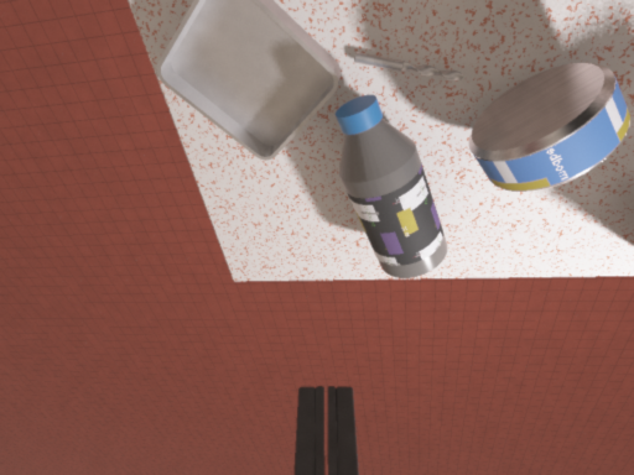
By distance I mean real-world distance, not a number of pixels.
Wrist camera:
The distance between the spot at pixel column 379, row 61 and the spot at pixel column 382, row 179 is 3.2 inches.
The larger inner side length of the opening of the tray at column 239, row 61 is 3.9 inches.
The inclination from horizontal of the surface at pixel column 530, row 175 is 25°.
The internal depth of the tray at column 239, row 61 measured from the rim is 0.7 inches.
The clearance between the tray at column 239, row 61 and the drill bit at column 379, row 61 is 0.4 inches.
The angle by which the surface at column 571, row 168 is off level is 2°.
